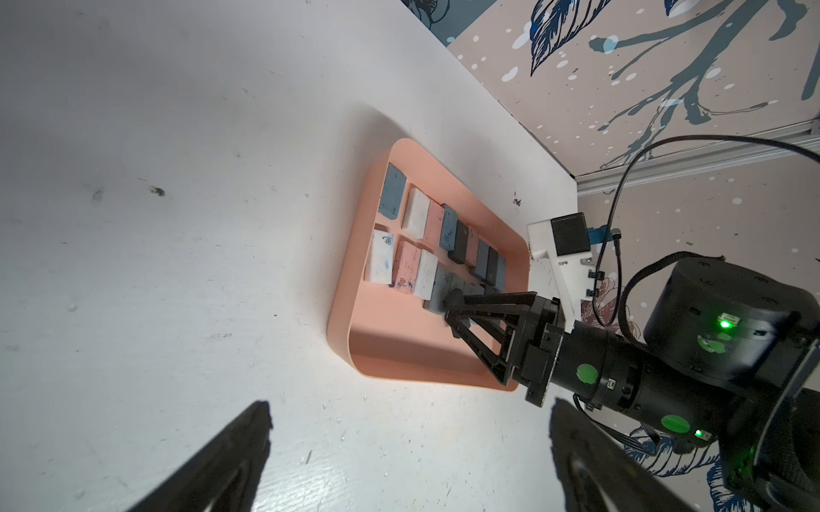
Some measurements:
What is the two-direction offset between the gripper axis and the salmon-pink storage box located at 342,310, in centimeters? Left 4.9 cm and down 4.8 cm.
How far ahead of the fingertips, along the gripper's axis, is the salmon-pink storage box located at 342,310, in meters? 0.112 m.
